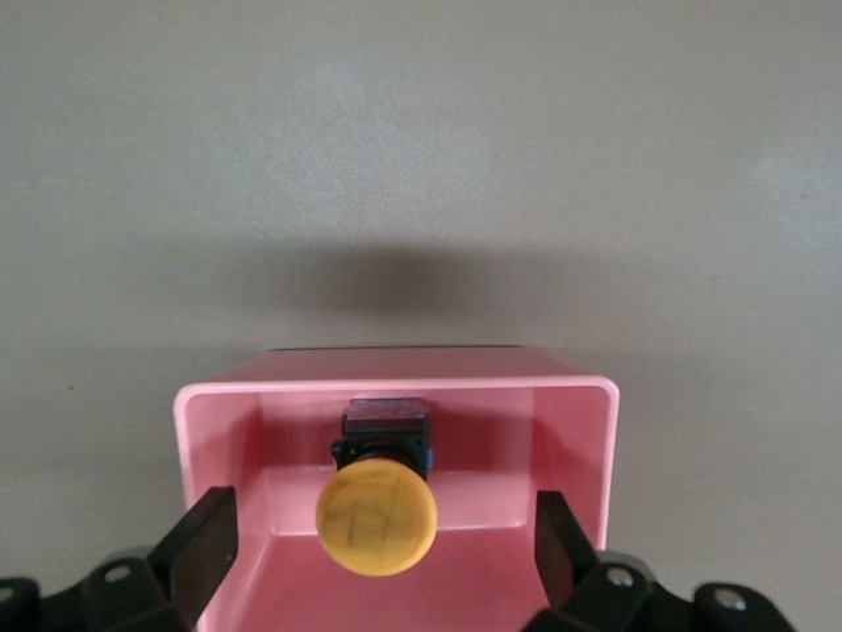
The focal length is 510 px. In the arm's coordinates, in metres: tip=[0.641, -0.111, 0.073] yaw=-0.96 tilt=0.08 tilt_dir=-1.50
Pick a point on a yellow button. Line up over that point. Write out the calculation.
Yellow button: pixel (375, 510)
Spot straight below the gripper: (390, 503)
Offset right in the image ≈ -0.005 m
Offset up in the image ≈ 0.003 m
Image right, in the arm's axes = (cos(yaw), sin(yaw)) = (cos(-0.96), sin(-0.96)) = (0.574, -0.819)
Image up, in the arm's axes = (-sin(yaw), cos(yaw)) = (0.819, 0.574)
Move = offset right × image right + offset up × image up = -0.005 × (0.574, -0.819) + 0.003 × (0.819, 0.574) = (0.000, 0.006) m
Goal = tip + move = (0.641, -0.111) + (0.000, 0.006) = (0.641, -0.105) m
Distance to move = √(0.000² + 0.006²) = 0.006 m
Lined up to begin with (within 0.02 m)? 0.006 < 0.02, so yes
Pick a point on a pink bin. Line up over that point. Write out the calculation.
Pink bin: pixel (524, 424)
Spot straight below the gripper: (390, 503)
Offset right in the image ≈ 0.065 m
Offset up in the image ≈ -0.004 m
Image right, in the arm's axes = (cos(yaw), sin(yaw)) = (cos(-0.96), sin(-0.96)) = (0.574, -0.819)
Image up, in the arm's axes = (-sin(yaw), cos(yaw)) = (0.819, 0.574)
Move = offset right × image right + offset up × image up = 0.065 × (0.574, -0.819) + (-0.004) × (0.819, 0.574) = (0.034, -0.056) m
Goal = tip + move = (0.641, -0.111) + (0.034, -0.056) = (0.675, -0.167) m
Distance to move = √(0.034² + (-0.056)²) = 0.066 m
Lined up to begin with (within 0.02 m)? 0.066 ≥ 0.02, so no
